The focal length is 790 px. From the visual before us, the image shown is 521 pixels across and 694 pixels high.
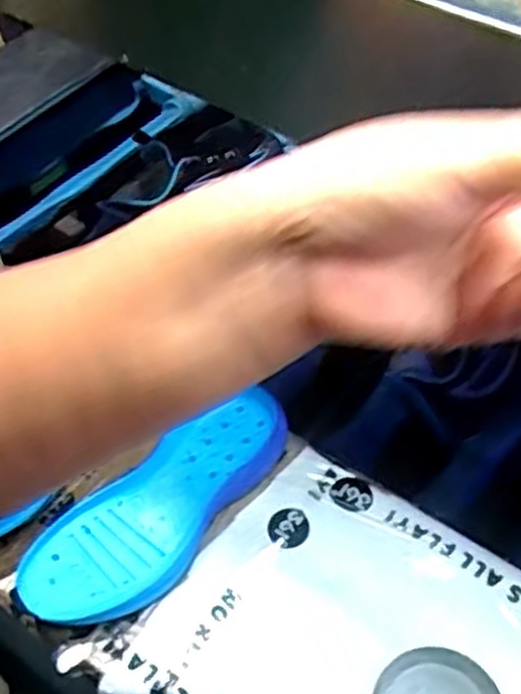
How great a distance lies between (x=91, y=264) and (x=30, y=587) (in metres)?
0.36

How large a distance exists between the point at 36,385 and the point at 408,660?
1.107 ft

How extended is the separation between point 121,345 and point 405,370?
0.48 meters

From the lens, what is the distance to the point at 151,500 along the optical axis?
0.62 meters

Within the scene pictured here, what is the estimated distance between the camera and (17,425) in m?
0.29

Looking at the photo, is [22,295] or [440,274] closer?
[440,274]

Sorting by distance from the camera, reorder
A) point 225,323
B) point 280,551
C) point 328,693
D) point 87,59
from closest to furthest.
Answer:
point 225,323
point 328,693
point 280,551
point 87,59

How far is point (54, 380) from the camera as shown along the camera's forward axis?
28.8 cm

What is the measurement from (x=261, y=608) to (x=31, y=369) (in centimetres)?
35.6

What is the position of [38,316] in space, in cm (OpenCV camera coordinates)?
(-8.4, -1.1, 29.7)

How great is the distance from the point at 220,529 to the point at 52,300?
0.36m

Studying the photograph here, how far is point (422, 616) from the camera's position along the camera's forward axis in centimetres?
57.7

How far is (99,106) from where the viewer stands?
1.08 meters

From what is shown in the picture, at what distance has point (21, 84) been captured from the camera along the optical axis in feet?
3.41

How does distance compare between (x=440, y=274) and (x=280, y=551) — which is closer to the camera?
(x=440, y=274)

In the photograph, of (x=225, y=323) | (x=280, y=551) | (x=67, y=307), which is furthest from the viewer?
(x=280, y=551)

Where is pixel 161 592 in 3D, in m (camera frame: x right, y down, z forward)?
(-0.073, 0.182, 0.584)

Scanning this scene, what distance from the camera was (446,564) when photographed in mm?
596

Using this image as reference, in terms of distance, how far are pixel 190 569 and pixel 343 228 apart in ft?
1.37

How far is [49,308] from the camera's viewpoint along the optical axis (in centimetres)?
29.6

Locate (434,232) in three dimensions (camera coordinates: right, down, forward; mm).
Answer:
(53, -35, 239)

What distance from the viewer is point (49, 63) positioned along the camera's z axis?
1.04 m

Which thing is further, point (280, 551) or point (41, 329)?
point (280, 551)
